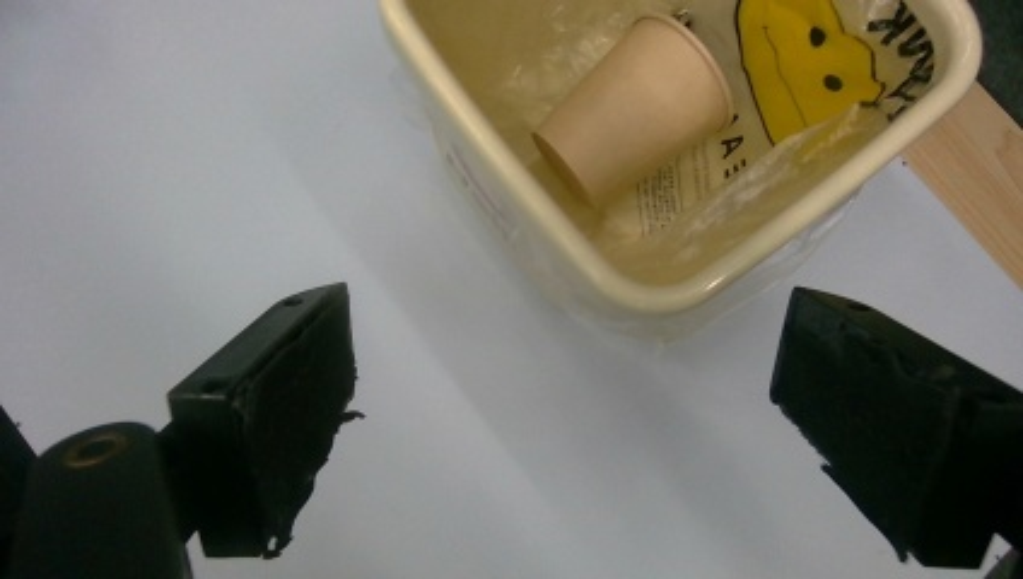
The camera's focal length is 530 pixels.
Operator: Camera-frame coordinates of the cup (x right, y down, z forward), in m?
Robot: (0.058, -0.085, 0.249)
